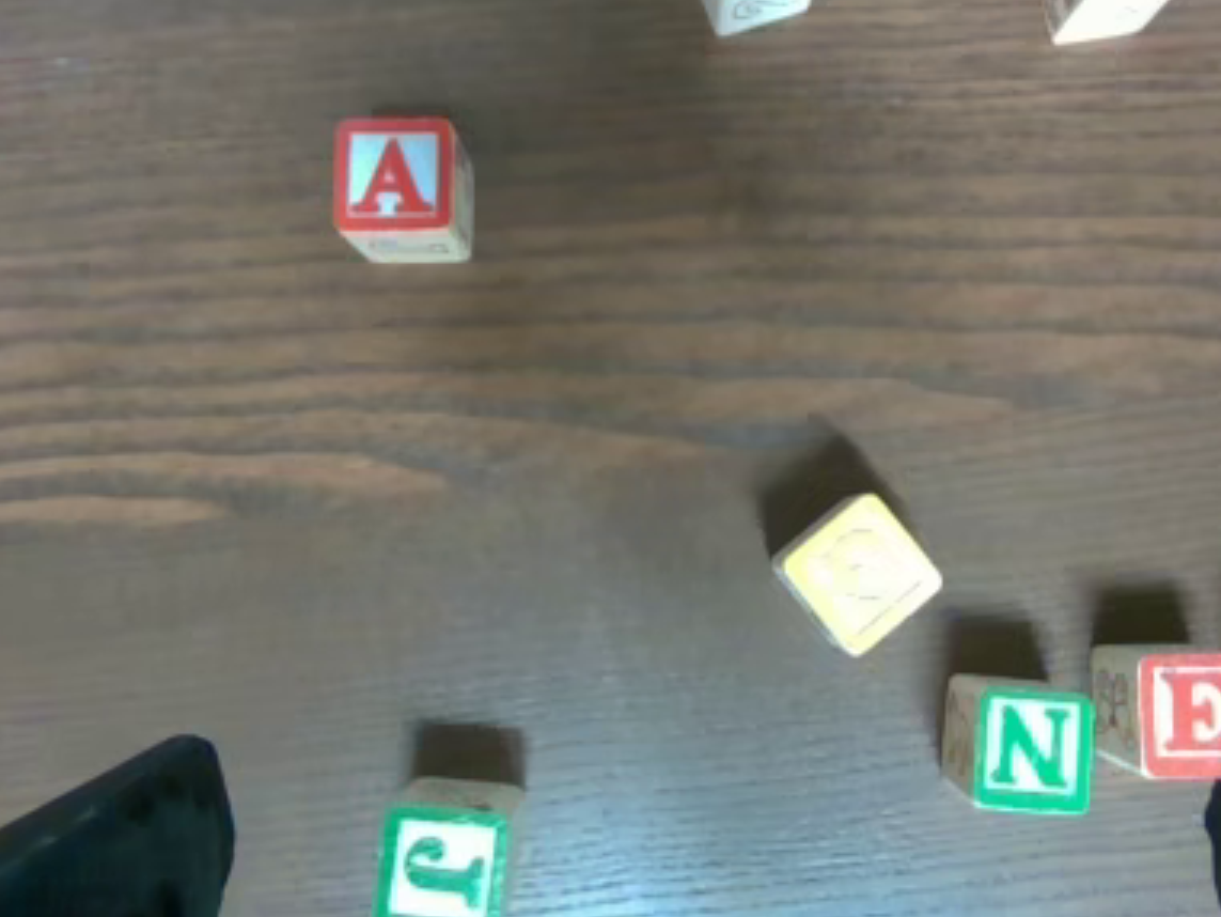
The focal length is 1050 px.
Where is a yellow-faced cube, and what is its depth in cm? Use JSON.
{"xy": [857, 572], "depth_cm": 26.1}
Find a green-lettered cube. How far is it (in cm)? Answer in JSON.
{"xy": [443, 867], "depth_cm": 24.8}
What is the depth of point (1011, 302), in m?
0.302
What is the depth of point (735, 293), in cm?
29.8
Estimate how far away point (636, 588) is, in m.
0.287
